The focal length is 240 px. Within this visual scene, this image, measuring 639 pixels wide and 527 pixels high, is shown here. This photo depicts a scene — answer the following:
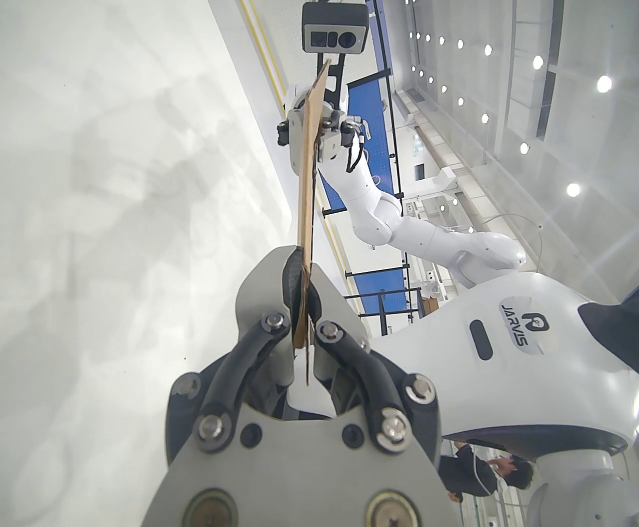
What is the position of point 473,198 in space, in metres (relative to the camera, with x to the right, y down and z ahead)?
(3.640, -1.494, 5.048)

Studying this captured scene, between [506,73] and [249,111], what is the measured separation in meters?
5.559

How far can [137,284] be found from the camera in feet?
0.854

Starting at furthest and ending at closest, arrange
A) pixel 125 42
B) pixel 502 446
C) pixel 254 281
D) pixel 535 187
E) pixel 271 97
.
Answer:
pixel 535 187
pixel 271 97
pixel 502 446
pixel 125 42
pixel 254 281

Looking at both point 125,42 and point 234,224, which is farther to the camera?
point 234,224

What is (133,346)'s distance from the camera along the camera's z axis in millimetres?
246

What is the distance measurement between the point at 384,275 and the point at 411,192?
299.2cm

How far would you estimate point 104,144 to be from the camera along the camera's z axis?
0.792 feet

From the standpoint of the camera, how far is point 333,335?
0.282 ft

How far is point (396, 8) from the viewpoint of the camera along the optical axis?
4798 mm

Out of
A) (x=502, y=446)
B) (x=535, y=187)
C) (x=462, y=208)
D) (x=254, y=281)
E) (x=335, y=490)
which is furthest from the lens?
(x=462, y=208)

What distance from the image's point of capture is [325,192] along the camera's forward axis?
332.8 cm

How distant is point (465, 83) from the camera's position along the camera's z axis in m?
4.734

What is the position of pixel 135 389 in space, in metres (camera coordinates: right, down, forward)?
(-0.177, 0.127, 0.239)

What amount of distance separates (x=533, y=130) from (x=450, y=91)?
2492mm

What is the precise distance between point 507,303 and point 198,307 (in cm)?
48.4

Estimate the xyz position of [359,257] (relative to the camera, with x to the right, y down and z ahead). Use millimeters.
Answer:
(883, -161, 3888)

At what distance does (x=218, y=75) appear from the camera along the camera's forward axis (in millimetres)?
472

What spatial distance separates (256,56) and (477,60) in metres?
4.676

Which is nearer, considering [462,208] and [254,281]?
[254,281]

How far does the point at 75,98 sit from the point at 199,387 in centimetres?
31.8

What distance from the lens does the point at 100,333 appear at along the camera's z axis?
0.711 feet

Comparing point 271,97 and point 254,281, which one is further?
point 271,97
